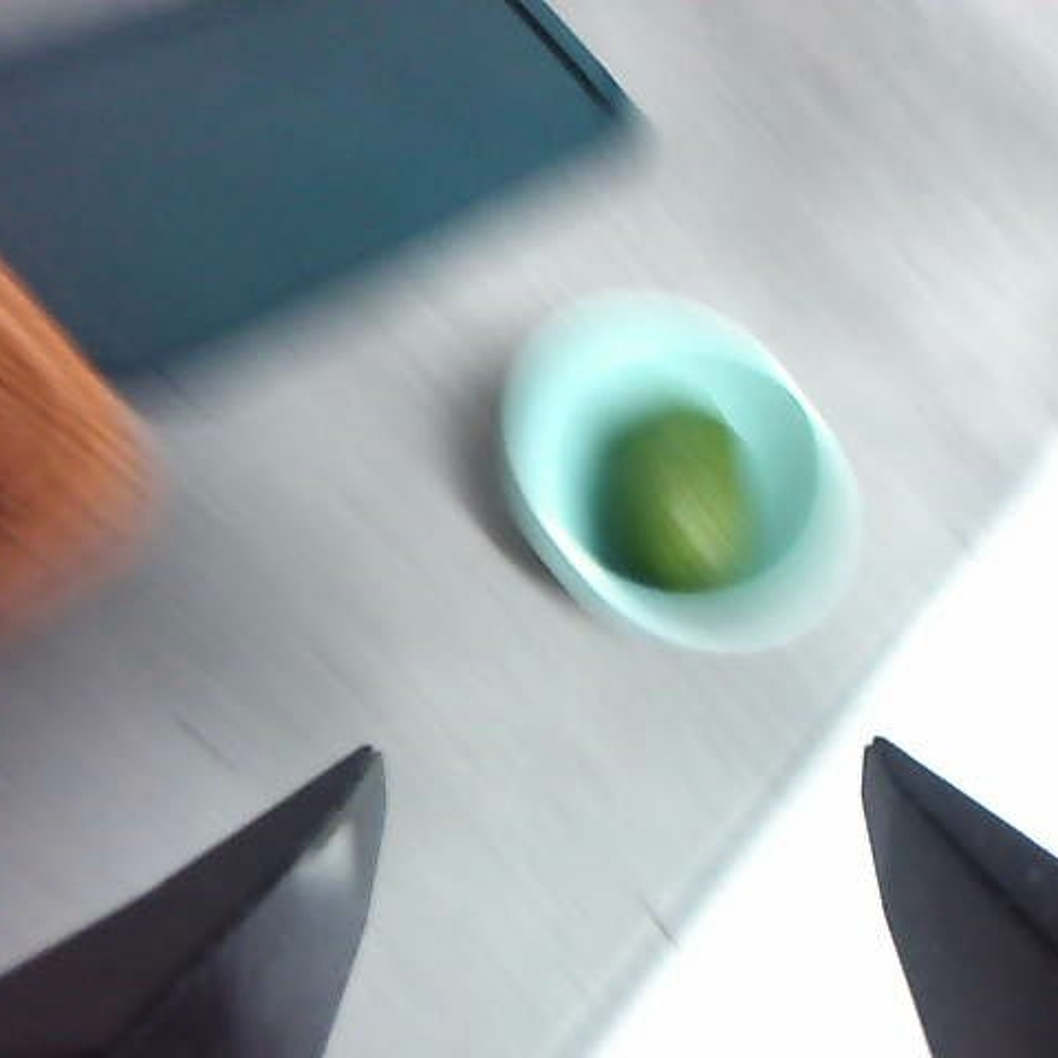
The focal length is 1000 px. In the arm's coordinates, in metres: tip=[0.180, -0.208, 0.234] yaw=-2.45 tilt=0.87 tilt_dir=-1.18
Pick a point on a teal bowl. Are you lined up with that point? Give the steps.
Teal bowl: pixel (547, 422)
Spot straight below the gripper: (395, 928)
Error right in the image ≈ 0.033 m
Error up in the image ≈ 0.170 m
Image right, in the arm's axes = (cos(yaw), sin(yaw)) = (cos(-2.45), sin(-2.45)) = (-0.770, -0.638)
Image up, in the arm's axes = (-sin(yaw), cos(yaw)) = (0.638, -0.770)
Move = error right × image right + error up × image up = 0.033 × (-0.770, -0.638) + 0.170 × (0.638, -0.770) = (0.083, -0.152) m
Goal = tip + move = (0.180, -0.208) + (0.083, -0.152) = (0.263, -0.360) m
Length of the move = √(0.083² + (-0.152)²) = 0.173 m
Lined up (within 0.02 m)? 0.173 ≥ 0.02, so no
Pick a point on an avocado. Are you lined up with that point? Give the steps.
Avocado: pixel (675, 499)
Spot straight below the gripper: (395, 928)
Error right in the image ≈ 0.074 m
Error up in the image ≈ 0.135 m
Image right, in the arm's axes = (cos(yaw), sin(yaw)) = (cos(-2.45), sin(-2.45)) = (-0.770, -0.638)
Image up, in the arm's axes = (-sin(yaw), cos(yaw)) = (0.638, -0.770)
Move = error right × image right + error up × image up = 0.074 × (-0.770, -0.638) + 0.135 × (0.638, -0.770) = (0.029, -0.151) m
Goal = tip + move = (0.180, -0.208) + (0.029, -0.151) = (0.209, -0.359) m
Length of the move = √(0.029² + (-0.151)²) = 0.154 m
Lined up (within 0.02 m)? 0.154 ≥ 0.02, so no
